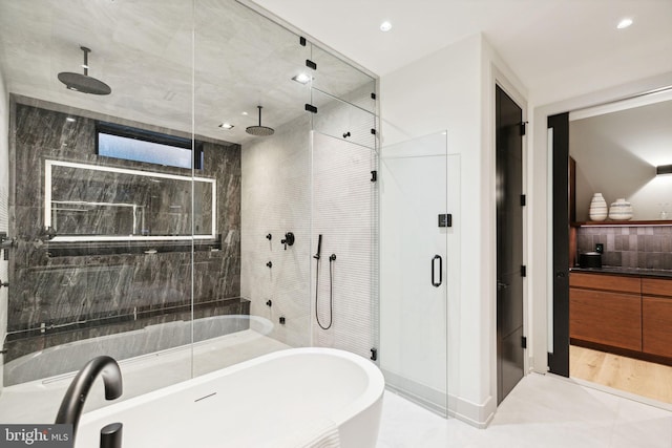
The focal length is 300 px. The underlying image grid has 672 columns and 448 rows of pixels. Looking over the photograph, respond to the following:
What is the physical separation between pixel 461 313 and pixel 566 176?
5.95 ft

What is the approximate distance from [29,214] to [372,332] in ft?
8.24

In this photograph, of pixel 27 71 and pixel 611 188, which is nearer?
pixel 27 71

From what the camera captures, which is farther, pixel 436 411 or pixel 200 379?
pixel 436 411

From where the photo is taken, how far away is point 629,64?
2.55 metres

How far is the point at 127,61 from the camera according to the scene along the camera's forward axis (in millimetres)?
1619

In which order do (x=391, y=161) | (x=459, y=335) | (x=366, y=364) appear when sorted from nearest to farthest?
(x=366, y=364) → (x=459, y=335) → (x=391, y=161)

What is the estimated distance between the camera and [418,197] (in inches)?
101

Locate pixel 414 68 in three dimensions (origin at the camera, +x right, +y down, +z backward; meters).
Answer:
(0.69, -1.37, -2.68)

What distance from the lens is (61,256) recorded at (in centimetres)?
145

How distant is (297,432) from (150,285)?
1133 millimetres

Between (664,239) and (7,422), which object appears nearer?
(7,422)

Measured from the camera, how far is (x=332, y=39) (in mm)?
2410

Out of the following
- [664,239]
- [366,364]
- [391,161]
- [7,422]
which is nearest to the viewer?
[7,422]

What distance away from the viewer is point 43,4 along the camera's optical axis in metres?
1.38

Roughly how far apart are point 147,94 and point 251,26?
871 mm

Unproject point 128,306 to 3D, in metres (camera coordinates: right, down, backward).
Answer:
(-1.13, 0.45, -1.65)

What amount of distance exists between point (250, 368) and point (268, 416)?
0.30 metres

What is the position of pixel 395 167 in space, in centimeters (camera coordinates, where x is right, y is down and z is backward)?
(54, -51, -275)

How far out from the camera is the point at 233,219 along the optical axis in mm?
2096

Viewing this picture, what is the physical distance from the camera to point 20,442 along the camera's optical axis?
1154mm

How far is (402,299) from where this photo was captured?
268 centimetres

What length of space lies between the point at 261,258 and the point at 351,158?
1.22 m
